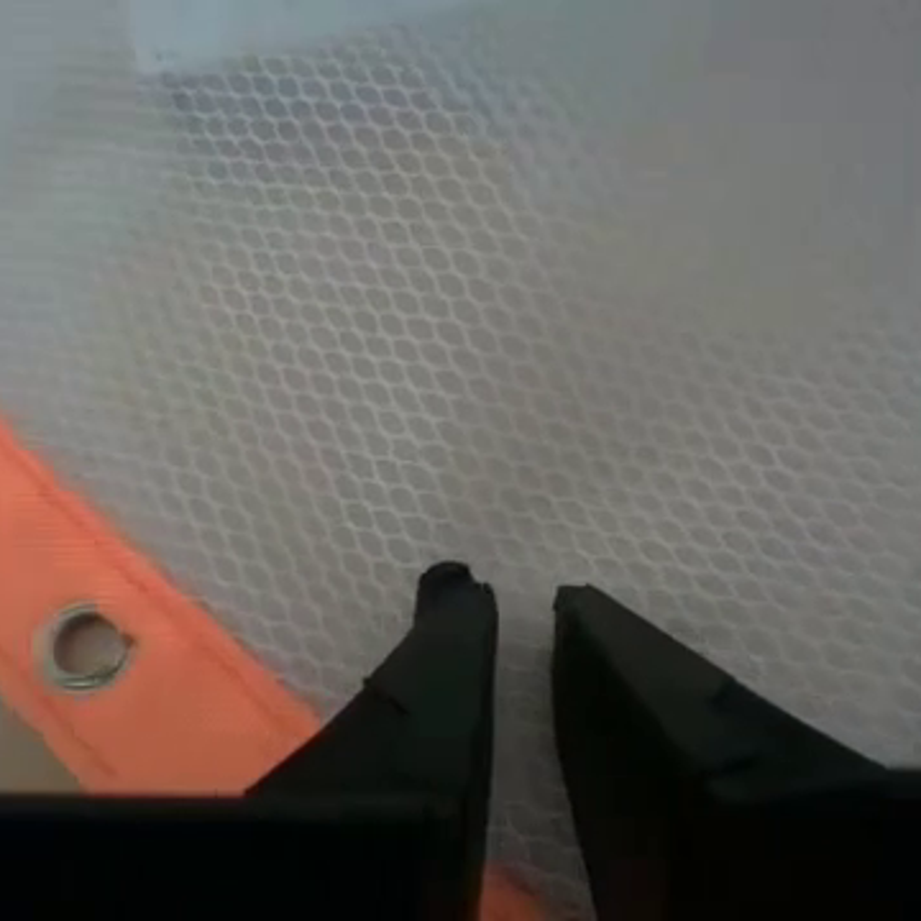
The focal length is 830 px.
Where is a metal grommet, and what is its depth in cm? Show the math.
Pixel: (83, 648)
Endpoints: (53, 684), (108, 621)
Size in pixels = sqrt((108 - 53)^2 + (684 - 621)^2) = 84 px
Physical size: about 1.1 cm
Depth = focal length * physical size / size in pixels = 830 * 1.1 / 84 = 10.9 cm
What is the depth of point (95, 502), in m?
0.12
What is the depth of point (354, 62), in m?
0.15
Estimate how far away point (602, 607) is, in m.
0.09
